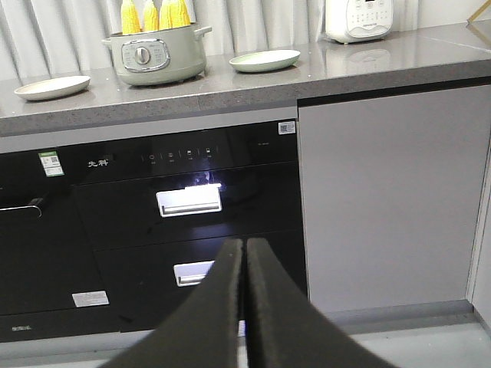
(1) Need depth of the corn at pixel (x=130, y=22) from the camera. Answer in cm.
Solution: 104.0 cm from the camera.
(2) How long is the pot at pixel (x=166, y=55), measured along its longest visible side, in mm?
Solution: It's 236 mm long.
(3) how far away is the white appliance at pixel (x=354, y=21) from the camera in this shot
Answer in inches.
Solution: Roughly 47.4 in.
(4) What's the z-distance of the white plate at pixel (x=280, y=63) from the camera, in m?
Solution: 0.982 m, roughly.
